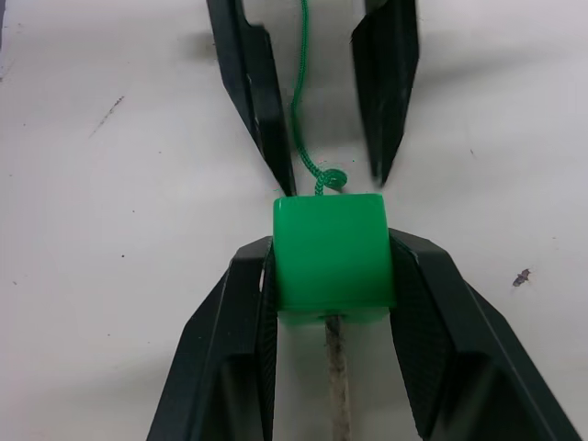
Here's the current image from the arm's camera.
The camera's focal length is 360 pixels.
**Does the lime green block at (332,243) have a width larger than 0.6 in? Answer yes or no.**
Yes

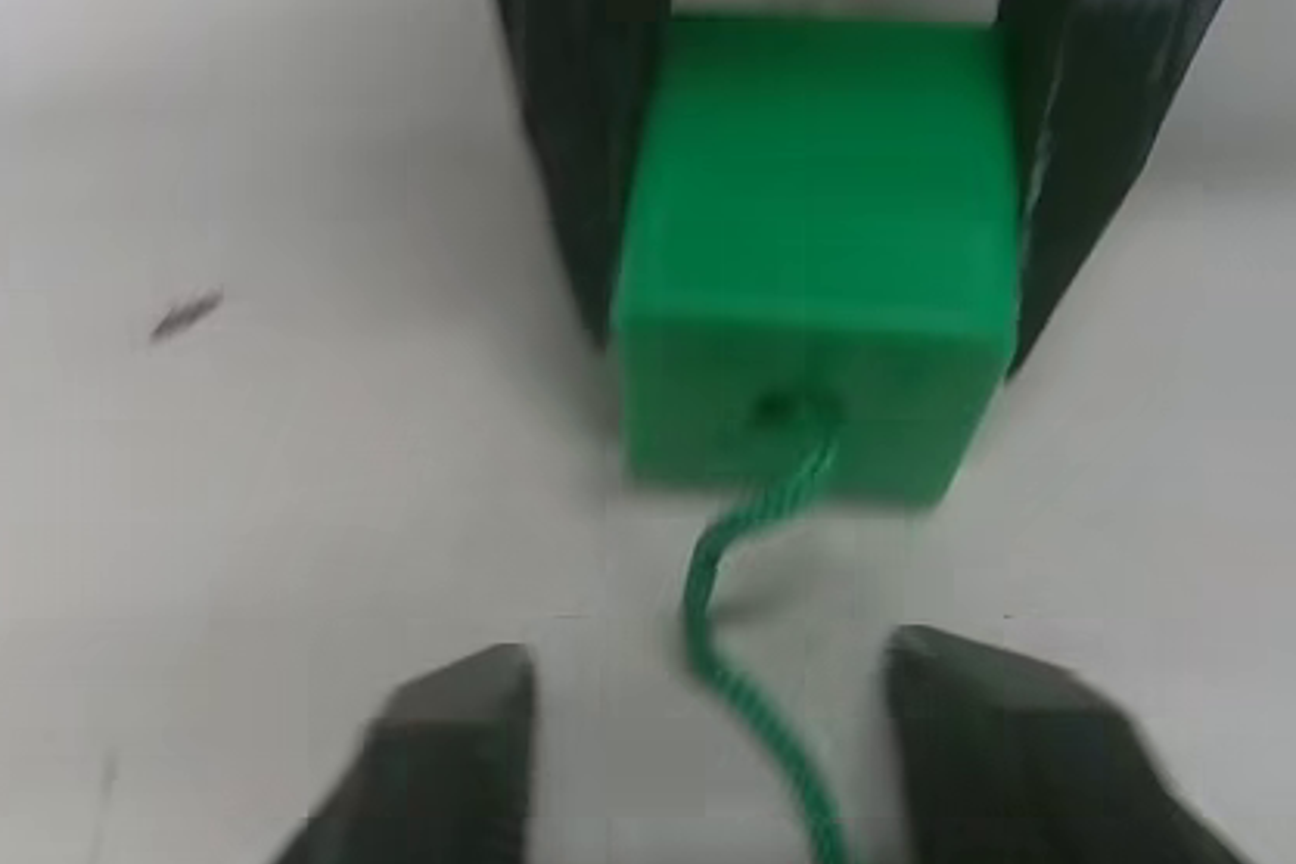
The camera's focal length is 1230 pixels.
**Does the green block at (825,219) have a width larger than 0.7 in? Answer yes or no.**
Yes

